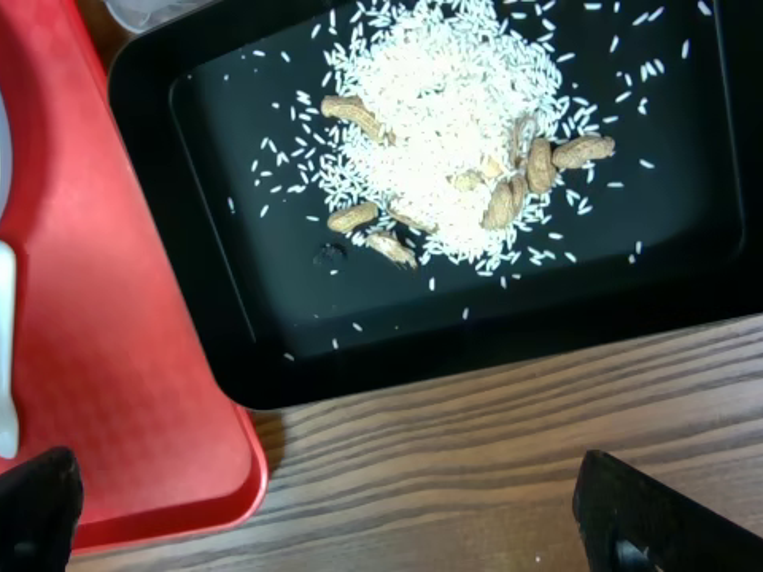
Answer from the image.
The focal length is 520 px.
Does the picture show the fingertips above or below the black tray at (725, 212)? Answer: below
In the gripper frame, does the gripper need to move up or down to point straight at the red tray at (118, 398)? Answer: down
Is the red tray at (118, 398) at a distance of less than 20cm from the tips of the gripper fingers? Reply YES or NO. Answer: NO
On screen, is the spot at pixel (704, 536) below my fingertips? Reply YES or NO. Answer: YES
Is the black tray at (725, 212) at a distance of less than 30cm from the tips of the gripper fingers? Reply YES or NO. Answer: YES
